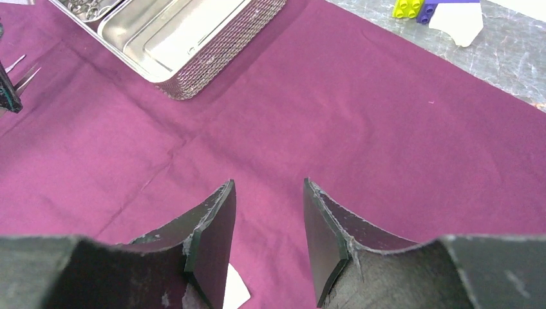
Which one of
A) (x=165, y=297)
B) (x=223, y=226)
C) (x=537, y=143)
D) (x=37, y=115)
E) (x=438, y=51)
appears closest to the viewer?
(x=165, y=297)

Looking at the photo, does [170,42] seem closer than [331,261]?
No

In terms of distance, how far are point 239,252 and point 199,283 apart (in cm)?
24.7

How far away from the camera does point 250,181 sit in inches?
13.04

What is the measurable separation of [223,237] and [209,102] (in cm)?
30.0

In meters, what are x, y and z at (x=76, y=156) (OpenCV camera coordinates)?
(-0.264, 0.001, 0.374)

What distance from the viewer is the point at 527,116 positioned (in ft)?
1.040

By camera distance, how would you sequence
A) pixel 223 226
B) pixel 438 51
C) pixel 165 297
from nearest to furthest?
pixel 165 297, pixel 223 226, pixel 438 51

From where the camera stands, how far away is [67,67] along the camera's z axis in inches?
17.01

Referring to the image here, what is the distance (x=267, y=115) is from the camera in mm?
359

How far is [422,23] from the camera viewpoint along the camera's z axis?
377 mm

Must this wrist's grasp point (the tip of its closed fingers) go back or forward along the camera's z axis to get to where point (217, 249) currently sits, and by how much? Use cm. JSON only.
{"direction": "back", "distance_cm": 5.6}

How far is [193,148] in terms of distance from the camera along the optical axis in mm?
356

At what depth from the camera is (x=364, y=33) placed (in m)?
0.384

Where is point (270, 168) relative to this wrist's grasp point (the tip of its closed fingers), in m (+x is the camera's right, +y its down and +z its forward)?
(0.001, -0.001, 0.184)

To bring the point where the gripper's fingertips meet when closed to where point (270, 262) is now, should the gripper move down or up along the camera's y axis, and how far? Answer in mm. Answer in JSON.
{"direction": "down", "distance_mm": 98}

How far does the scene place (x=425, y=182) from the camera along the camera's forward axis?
30.6cm

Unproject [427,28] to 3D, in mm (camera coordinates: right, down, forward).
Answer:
(213, -173, 376)

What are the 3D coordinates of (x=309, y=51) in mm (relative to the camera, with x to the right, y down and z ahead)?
(52, -144, 385)

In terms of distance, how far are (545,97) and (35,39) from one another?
29.23 inches

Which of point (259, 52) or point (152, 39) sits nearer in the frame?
point (259, 52)

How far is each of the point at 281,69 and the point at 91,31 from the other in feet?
0.836

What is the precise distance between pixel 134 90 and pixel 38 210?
19.8 cm

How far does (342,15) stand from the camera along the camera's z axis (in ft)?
1.314

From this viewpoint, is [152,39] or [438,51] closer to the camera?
[438,51]

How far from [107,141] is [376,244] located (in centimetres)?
39.9

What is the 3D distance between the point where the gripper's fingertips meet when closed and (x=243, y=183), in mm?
185
